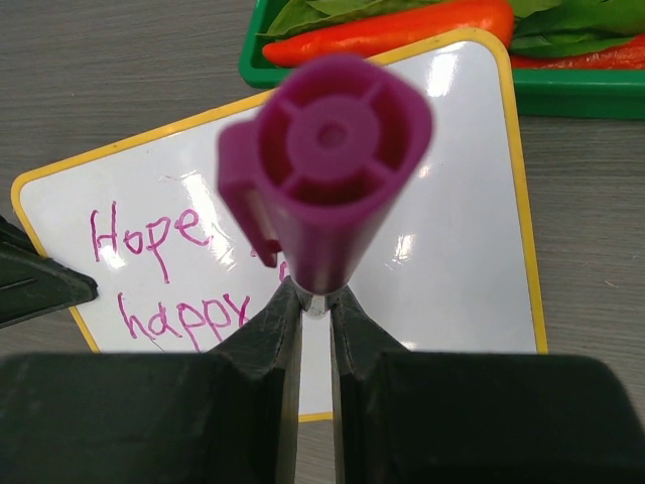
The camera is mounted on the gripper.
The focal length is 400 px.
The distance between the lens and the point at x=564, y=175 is 28.5 centimeters.
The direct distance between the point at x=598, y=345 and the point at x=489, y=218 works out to 13.3 centimeters.
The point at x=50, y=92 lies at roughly 46.1 centimeters from the camera.
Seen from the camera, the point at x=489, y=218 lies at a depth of 20.5 centimeters.
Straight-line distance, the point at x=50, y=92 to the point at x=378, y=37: 41.1 centimeters.
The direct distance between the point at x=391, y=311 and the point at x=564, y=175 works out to 17.1 centimeters.
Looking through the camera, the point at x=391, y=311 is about 23.1 centimeters away.
